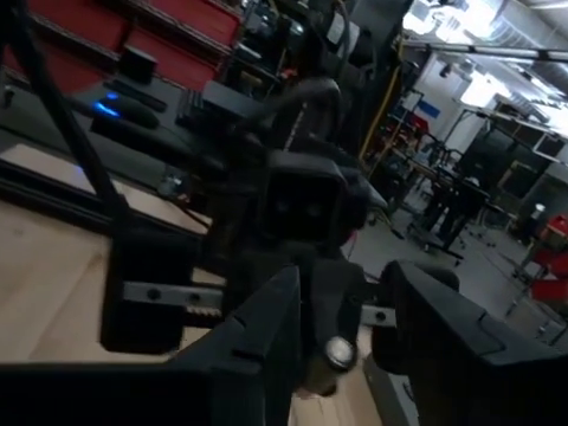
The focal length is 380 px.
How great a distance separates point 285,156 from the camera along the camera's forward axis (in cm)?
22.7

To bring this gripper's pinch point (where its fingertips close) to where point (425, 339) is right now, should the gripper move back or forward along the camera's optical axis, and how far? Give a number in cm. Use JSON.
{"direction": "back", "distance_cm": 3.1}

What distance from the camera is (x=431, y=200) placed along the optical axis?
4496 millimetres

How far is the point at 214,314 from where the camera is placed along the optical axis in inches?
8.21

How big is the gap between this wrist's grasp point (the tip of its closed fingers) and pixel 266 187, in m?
0.118

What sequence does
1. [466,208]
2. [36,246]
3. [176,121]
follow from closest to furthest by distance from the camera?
[36,246] → [176,121] → [466,208]

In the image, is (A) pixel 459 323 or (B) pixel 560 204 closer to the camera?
(A) pixel 459 323

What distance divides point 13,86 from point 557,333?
15.921 ft

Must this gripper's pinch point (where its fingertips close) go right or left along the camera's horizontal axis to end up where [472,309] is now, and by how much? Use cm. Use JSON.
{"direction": "right", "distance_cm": 2.1}

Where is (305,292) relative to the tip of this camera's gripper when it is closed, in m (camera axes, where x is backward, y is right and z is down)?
(-0.062, -0.006, 0.017)

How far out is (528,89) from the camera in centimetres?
477.6

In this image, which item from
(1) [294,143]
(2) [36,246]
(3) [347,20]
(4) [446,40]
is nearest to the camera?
(1) [294,143]

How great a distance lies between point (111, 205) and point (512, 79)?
18.212 ft

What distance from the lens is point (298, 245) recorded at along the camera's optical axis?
0.226 metres

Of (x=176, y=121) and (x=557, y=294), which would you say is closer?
(x=176, y=121)

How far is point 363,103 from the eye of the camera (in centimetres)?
117.3

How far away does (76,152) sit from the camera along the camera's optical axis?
1.683ft

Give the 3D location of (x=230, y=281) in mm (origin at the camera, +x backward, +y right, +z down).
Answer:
(-197, -27, 35)

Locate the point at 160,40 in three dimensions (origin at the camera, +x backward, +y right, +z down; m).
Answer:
(-2.197, -0.697, -0.972)

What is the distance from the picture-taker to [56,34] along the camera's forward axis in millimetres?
2084

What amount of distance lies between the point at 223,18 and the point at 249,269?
7.594 feet

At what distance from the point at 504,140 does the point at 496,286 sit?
198.5cm

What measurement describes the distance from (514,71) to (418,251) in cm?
271.1

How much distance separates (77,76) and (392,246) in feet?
10.183

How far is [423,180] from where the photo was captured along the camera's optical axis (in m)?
4.683

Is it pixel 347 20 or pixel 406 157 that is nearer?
pixel 347 20

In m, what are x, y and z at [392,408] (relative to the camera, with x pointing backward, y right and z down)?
(-0.488, 0.140, 0.254)
